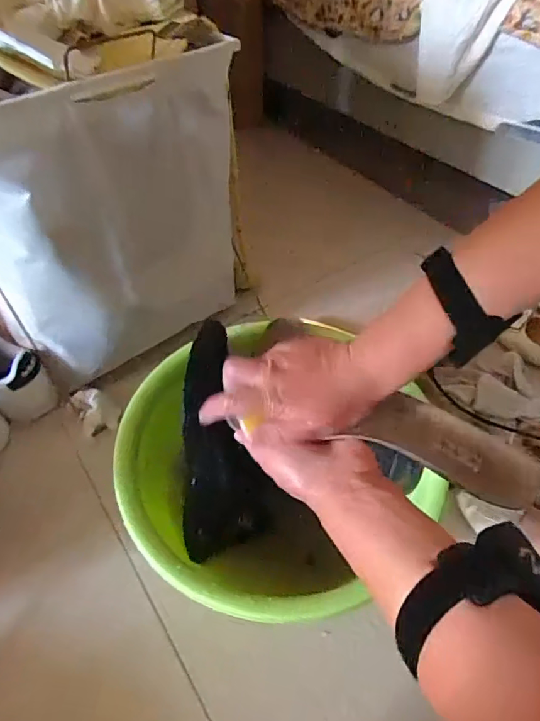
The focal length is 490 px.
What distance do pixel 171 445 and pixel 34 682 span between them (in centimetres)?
27.9

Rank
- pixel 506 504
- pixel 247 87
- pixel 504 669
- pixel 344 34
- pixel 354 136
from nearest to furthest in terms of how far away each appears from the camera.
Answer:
pixel 504 669 < pixel 506 504 < pixel 344 34 < pixel 354 136 < pixel 247 87

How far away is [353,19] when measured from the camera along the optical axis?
1.01 metres

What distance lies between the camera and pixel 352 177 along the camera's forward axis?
126.7cm

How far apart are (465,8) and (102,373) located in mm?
847

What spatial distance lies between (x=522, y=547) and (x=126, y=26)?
2.346 feet

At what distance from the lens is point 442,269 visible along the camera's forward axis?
0.37 metres

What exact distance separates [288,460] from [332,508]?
0.05 m

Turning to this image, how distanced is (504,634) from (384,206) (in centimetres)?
111.5

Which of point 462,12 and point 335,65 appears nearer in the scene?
point 462,12

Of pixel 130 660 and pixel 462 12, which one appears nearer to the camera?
pixel 130 660

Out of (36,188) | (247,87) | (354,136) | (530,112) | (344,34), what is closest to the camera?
(36,188)

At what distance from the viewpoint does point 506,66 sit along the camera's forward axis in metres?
0.79

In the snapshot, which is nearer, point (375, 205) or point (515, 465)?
point (515, 465)

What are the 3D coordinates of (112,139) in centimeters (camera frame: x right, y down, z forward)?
(-18.0, -25.3, 53.9)

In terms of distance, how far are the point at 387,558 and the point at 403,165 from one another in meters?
1.09

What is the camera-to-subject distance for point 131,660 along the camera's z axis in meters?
0.54

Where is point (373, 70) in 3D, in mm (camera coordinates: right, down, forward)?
(228, -641, 1051)

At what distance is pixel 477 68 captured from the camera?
0.85m

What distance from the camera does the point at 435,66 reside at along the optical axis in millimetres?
863

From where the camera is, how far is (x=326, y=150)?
130.4 cm

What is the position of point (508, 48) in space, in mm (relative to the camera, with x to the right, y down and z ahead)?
(383, -503, 771)

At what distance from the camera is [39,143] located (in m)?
0.49
